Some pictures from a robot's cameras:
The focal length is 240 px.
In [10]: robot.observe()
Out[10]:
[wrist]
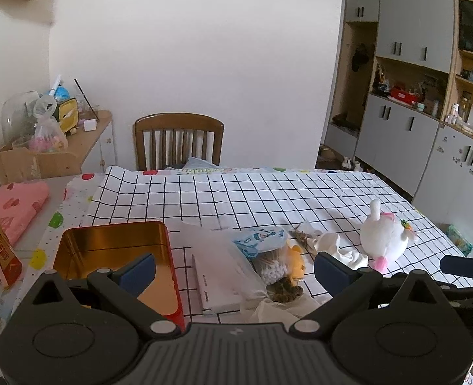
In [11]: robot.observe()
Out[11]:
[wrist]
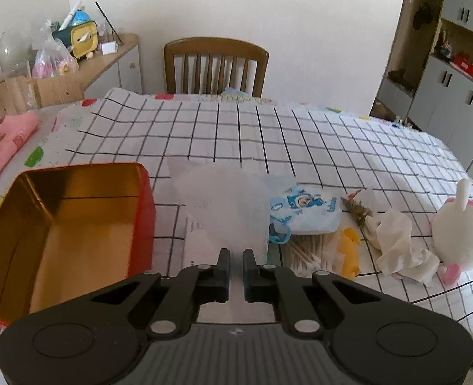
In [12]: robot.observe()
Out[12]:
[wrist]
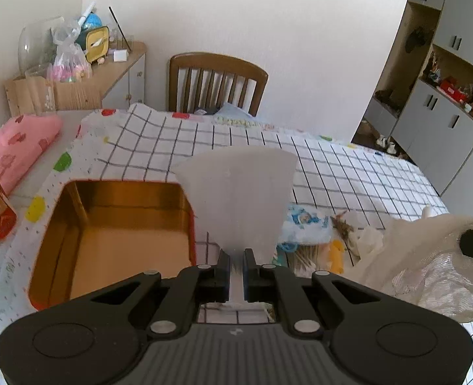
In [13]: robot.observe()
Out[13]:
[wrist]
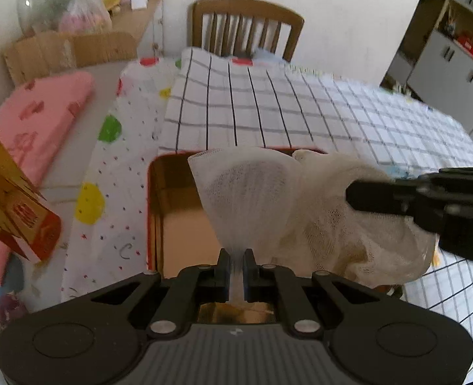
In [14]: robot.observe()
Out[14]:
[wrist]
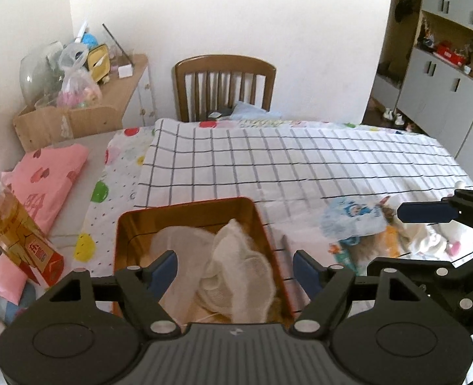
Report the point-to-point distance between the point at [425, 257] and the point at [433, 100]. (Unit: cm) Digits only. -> 236.9
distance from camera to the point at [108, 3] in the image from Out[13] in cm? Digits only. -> 51.4
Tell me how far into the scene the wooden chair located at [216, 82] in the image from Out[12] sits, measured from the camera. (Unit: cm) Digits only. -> 109.5
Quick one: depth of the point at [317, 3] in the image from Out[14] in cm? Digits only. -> 88.6
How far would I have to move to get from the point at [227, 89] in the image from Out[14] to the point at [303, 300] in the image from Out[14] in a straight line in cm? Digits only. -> 104.9
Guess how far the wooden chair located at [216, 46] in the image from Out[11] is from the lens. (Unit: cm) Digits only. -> 89.9
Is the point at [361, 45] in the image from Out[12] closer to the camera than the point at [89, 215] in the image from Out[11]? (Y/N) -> N.
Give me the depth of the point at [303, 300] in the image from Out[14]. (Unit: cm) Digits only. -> 27.4
